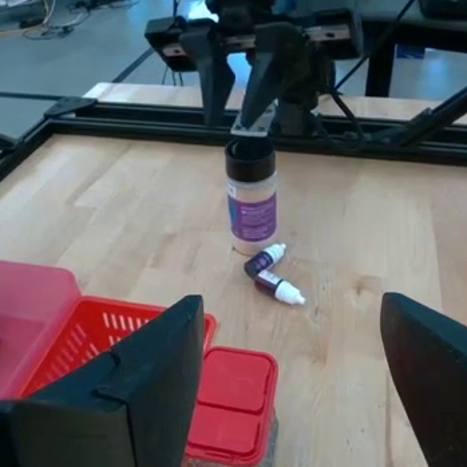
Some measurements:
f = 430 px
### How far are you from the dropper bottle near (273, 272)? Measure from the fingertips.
31.2 centimetres

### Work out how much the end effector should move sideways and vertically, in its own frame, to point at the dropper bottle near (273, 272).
right by 1.2 centimetres, then down by 12.4 centimetres

